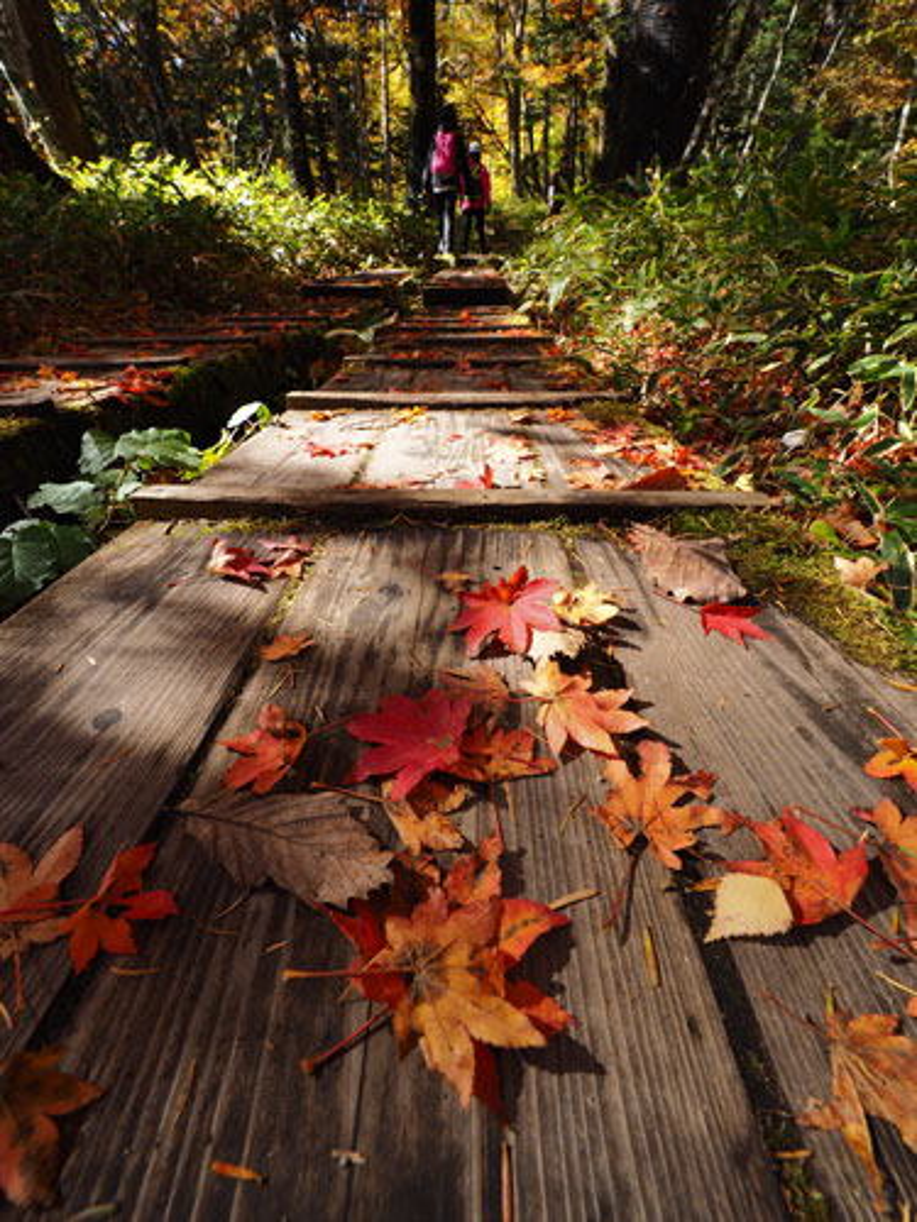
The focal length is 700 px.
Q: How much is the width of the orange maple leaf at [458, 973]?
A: 9.5 centimeters
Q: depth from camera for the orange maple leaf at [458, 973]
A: 27.9 centimeters
